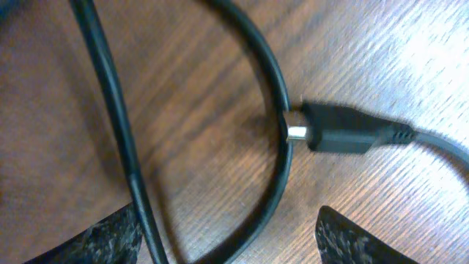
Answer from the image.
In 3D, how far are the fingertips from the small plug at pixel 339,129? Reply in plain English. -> My estimate: 53 mm.
